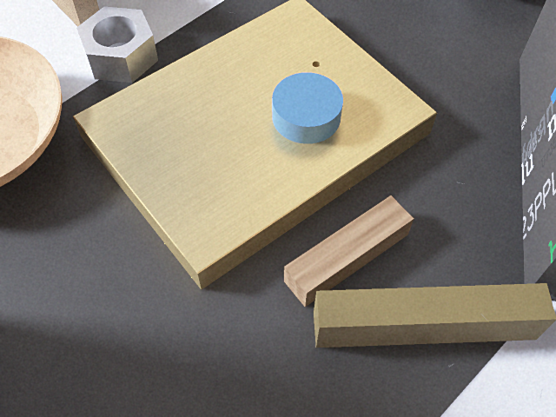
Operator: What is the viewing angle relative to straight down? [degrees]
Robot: 32
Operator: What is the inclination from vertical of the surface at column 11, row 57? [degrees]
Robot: 33
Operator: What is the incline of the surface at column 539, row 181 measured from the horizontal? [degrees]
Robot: 90
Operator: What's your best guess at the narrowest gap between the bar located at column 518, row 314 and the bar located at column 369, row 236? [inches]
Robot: 0.2
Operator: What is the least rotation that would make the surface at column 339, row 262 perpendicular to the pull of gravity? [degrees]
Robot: 1
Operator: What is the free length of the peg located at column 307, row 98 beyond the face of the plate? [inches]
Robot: 0.5
